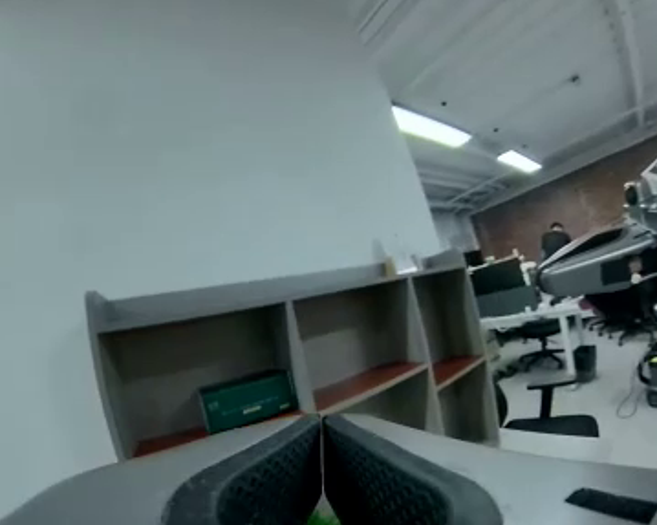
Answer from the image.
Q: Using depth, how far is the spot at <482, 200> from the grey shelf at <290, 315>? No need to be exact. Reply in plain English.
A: The grey shelf at <290, 315> lies at a distance from the spot at <482, 200> of about 227 in.
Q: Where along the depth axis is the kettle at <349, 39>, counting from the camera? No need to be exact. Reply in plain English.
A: No kettle in view, so I can't say.
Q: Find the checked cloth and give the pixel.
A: This image doesn't seem to have a checked cloth in it.
